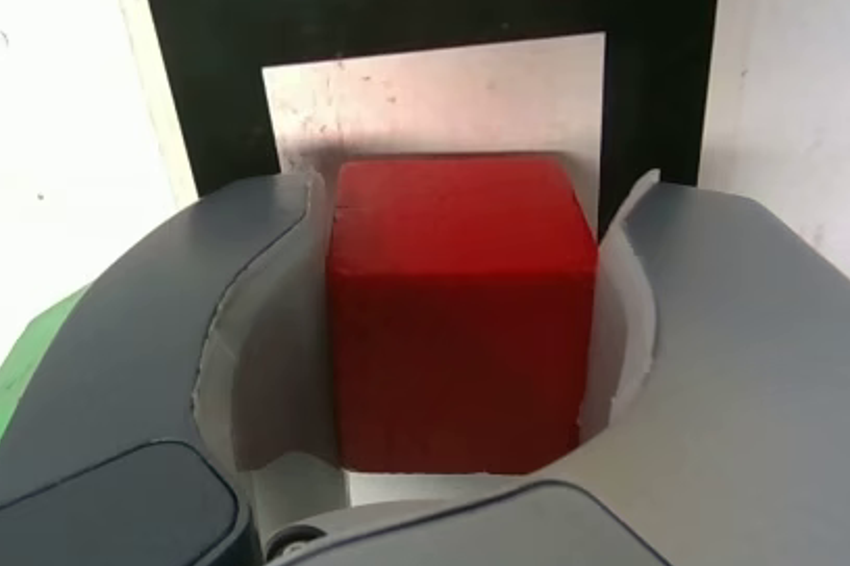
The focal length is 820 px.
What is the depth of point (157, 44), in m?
0.150
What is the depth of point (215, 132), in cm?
15.9
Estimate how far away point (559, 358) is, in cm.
12.0
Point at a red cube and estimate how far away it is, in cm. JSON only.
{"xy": [461, 256], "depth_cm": 12.1}
